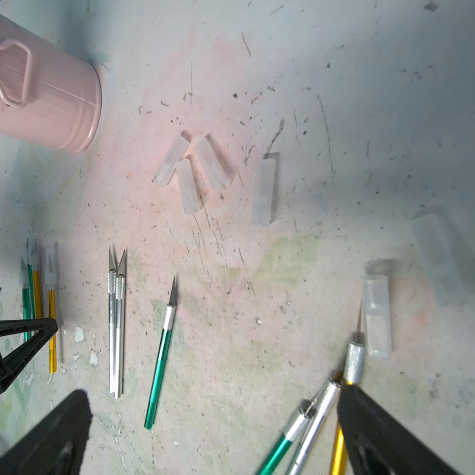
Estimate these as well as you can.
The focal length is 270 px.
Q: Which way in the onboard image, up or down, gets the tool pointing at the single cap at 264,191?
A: up
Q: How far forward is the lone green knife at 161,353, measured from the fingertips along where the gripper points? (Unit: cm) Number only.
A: 10.7
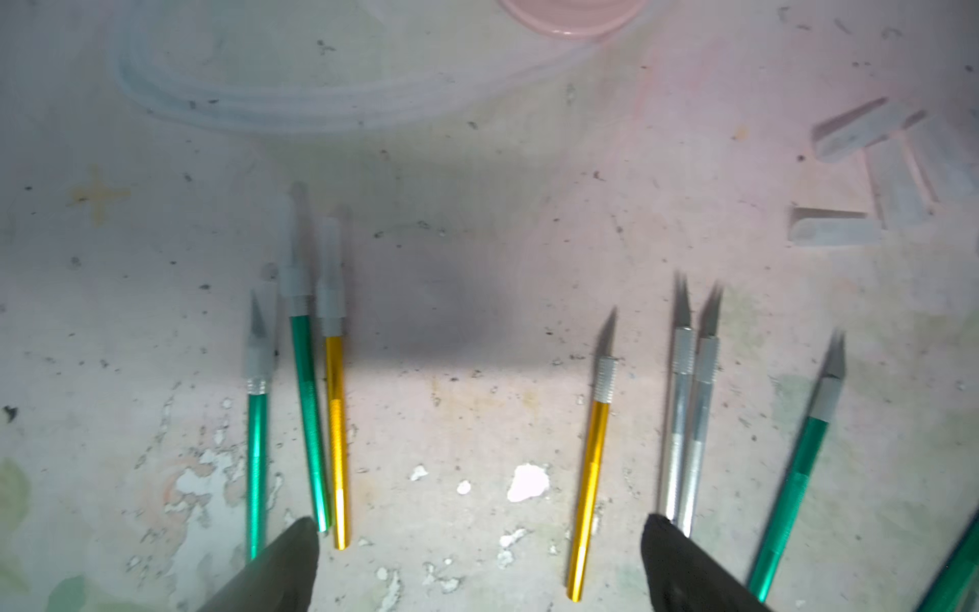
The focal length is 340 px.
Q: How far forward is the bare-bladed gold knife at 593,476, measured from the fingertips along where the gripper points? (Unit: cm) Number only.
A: 5.5
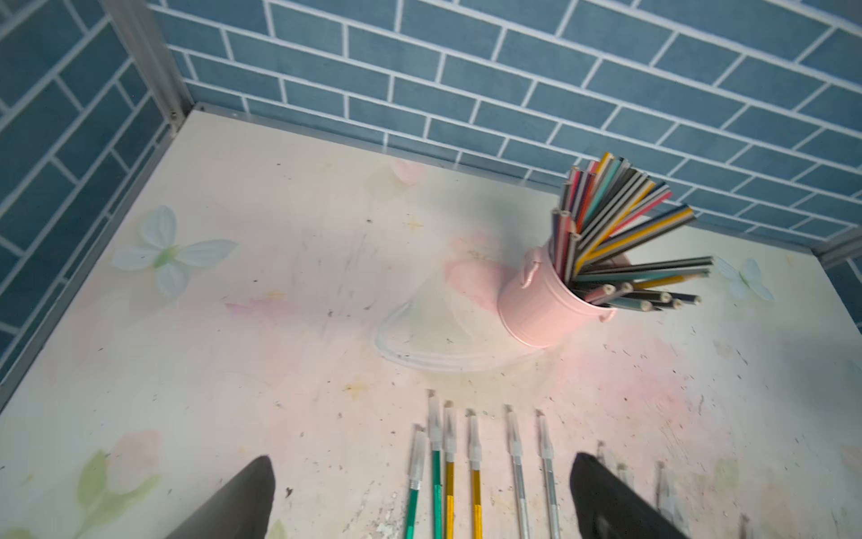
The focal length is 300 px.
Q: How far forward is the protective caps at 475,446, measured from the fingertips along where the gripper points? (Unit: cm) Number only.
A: 14.1
